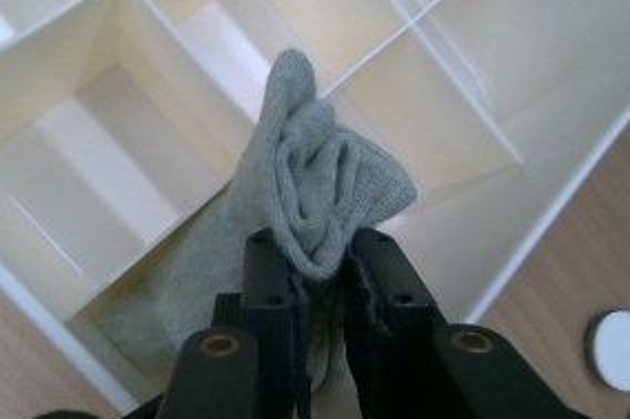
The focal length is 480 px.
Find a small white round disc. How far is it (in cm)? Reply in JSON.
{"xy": [620, 351], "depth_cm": 21.3}
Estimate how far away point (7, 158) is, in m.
0.149
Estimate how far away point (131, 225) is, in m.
0.158
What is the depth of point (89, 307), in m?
0.146
